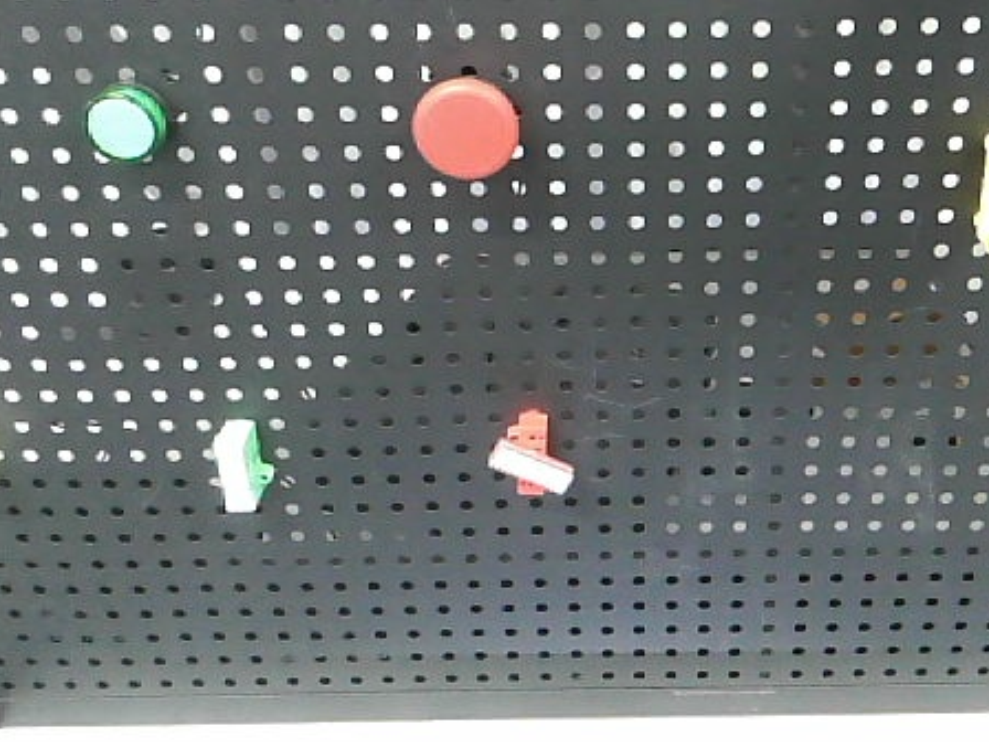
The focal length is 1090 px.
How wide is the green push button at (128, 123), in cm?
3.0
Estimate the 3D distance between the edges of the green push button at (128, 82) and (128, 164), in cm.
3.0
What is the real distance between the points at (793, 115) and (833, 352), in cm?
10.9
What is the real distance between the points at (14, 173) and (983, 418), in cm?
41.6
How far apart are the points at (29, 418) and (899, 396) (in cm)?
38.2
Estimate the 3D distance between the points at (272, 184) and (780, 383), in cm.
22.7
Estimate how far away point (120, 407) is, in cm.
47.6
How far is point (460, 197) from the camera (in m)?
0.433
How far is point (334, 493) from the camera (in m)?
0.496
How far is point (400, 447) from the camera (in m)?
0.483
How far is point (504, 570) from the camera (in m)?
0.520
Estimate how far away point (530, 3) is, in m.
0.401
